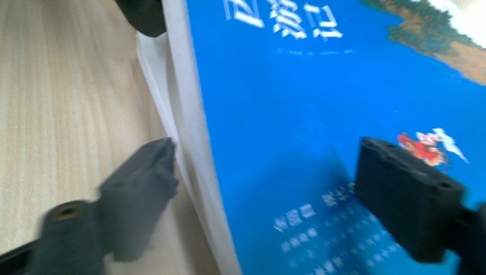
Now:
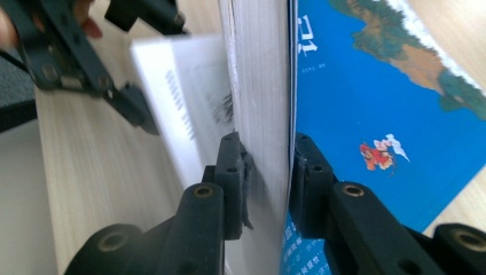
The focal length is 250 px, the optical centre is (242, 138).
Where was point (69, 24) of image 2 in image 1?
moved
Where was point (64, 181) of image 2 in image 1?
out of view
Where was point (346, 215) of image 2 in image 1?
on the gripper
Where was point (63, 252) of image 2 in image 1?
out of view
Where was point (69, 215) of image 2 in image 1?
out of view
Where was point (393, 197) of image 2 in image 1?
hidden
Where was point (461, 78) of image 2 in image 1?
out of view
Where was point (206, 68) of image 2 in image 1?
out of view
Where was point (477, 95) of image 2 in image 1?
out of view
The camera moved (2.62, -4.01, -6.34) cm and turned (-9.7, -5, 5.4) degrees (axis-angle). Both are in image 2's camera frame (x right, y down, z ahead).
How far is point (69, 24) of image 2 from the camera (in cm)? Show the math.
Same point in image 1: it moved, so can't triangulate
Estimated depth: about 12.5 cm
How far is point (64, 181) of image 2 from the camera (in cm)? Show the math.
Same point in image 1: out of view, so can't triangulate
Estimated depth: about 18.4 cm
